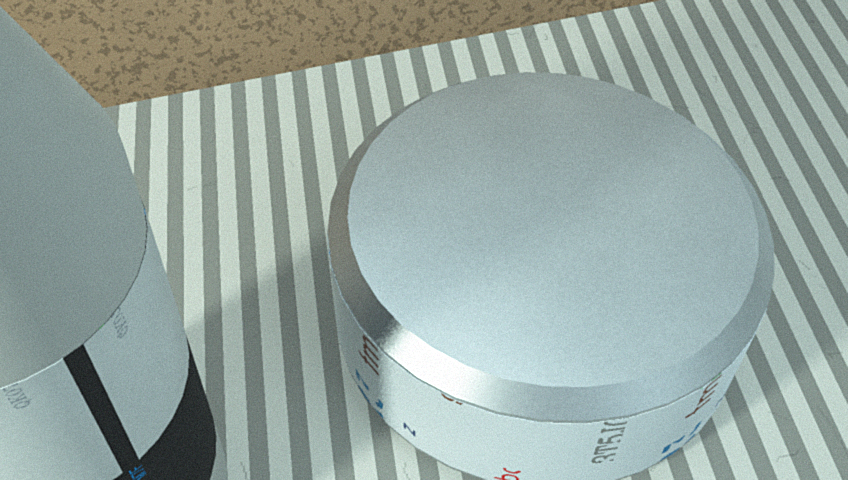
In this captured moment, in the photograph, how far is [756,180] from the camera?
237 mm

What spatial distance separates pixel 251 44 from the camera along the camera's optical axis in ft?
0.81

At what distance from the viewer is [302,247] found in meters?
0.22

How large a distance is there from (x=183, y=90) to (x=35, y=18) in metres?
0.04

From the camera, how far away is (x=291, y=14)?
9.65 inches

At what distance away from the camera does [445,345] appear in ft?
0.54

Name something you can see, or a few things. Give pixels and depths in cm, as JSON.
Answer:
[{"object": "can", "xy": [545, 276], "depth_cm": 17.4}]

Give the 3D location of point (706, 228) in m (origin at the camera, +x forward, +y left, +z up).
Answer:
(0.182, -0.053, 0.002)

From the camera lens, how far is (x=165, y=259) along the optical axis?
0.22 m

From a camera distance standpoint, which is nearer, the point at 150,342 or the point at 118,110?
the point at 150,342

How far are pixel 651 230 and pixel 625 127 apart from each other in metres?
0.03

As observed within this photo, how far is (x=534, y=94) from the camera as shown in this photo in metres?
0.20

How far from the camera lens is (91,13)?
0.23 metres

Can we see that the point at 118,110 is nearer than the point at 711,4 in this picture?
Yes

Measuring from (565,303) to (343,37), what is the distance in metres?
0.12

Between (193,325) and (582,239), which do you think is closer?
(582,239)

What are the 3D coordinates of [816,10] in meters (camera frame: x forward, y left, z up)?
(0.278, -0.112, 0.065)

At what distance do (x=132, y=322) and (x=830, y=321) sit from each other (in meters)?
0.15
